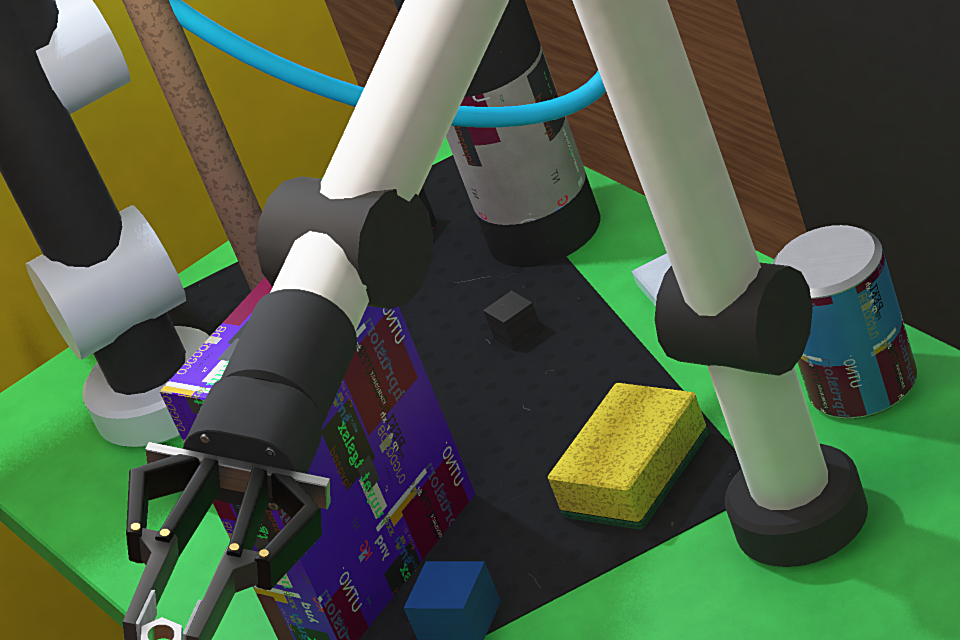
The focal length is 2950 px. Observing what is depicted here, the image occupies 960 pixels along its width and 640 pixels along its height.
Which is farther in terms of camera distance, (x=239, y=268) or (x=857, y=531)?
(x=239, y=268)

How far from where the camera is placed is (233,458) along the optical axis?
1469 mm

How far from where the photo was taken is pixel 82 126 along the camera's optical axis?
8.077ft

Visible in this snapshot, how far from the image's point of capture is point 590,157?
3536mm

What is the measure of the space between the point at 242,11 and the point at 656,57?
0.935 m

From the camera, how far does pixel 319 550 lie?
1869 mm

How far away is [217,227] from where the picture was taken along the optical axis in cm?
257.3

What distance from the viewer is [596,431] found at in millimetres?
1947

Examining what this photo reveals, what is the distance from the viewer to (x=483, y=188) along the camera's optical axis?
2.159 m

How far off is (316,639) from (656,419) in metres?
0.265

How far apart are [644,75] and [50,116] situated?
22.54 inches

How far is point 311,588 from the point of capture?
186.9 centimetres

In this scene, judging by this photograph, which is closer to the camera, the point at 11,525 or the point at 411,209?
the point at 411,209

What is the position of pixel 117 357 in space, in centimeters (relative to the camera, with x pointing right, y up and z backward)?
(-26.3, -2.7, -213.7)

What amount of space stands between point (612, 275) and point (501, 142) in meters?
0.128

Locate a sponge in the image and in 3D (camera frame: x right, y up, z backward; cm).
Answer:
(628,455), at (9.7, -8.8, -191.7)

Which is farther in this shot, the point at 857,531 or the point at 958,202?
the point at 958,202

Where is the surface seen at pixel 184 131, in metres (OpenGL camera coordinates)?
(-0.189, 0.121, -1.888)
